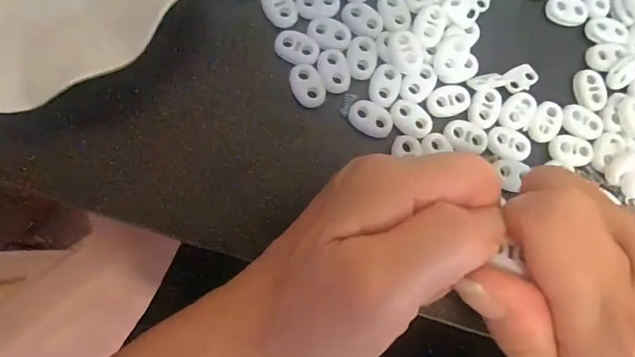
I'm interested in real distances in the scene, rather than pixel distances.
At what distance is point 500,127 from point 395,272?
0.136 metres

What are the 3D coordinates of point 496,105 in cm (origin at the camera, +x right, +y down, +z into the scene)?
(9.2, -3.7, 21.9)

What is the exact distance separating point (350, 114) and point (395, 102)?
24mm

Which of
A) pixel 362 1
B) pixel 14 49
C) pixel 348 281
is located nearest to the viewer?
pixel 348 281

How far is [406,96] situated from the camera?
21.6cm

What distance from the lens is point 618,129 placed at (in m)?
0.225

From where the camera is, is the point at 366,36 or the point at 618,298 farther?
the point at 366,36

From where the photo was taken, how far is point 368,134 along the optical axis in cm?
21.2

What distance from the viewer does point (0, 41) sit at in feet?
0.629

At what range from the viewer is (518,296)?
133 mm

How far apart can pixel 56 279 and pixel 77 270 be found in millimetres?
39

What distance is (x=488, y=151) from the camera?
21.7 centimetres

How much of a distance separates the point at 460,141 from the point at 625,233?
9.3 cm

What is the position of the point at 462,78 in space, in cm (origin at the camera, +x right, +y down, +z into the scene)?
(7.5, -5.2, 22.2)

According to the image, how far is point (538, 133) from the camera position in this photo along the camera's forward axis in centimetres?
22.1

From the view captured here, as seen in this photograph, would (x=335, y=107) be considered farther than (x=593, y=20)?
No

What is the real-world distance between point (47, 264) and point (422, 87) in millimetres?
805

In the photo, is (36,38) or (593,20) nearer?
(36,38)

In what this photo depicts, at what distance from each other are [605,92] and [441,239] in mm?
168

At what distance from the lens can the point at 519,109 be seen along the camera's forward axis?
0.220 m

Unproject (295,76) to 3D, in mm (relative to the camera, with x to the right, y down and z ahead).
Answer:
(-11, -50, 209)

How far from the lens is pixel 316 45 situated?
214mm

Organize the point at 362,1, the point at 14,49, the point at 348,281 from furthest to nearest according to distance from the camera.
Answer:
the point at 362,1 > the point at 14,49 > the point at 348,281
